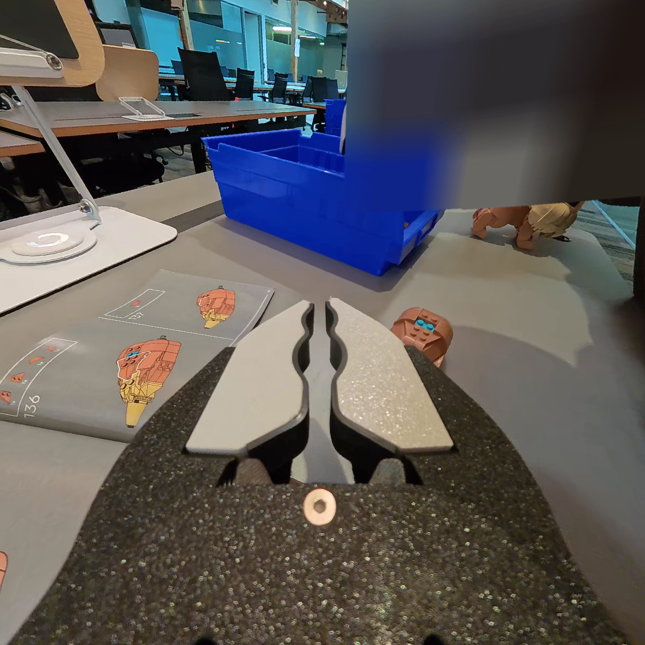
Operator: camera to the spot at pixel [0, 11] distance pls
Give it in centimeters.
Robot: Depth: 25.1 cm.
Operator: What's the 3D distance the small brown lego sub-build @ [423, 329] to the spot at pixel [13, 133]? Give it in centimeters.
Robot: The distance is about 190.2 cm.
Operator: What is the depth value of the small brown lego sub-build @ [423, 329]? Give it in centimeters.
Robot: Looks like 22.0 cm.
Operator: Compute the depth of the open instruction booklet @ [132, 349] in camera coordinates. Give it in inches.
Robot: Maybe 7.4 in.
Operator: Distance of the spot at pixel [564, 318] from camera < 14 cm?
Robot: No
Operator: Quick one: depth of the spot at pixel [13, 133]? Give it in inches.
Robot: It's 46.3 in away.
